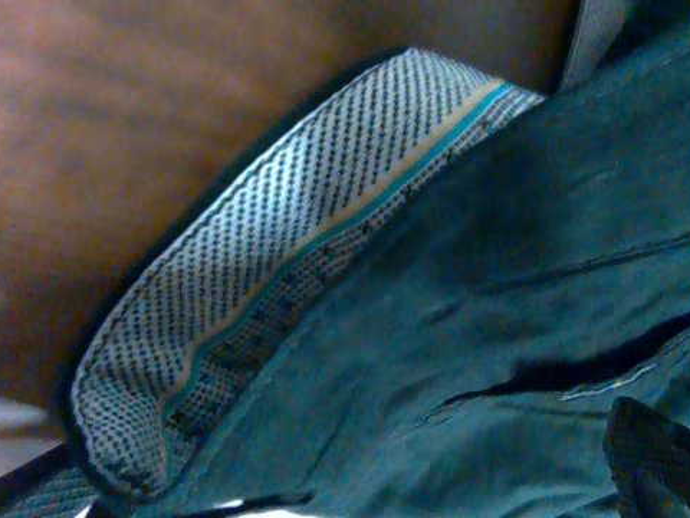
1. Okay, how far behind point 43,200 does point 316,315 sit?
0.03m
2. In three-dimensional space, how far apart are point 316,315 and point 29,359?
0.05m
3. Camera-to-point 258,393 range?
0.11m
4. Point 43,200 to point 651,228, how far?
0.18m
5. How far apart, point to point, are point 258,393 and point 424,246?
0.05m
6. i need the depth for point 651,228
0.16m
7. Would you say point 29,359 sits under 0.21m away from the camera?
yes
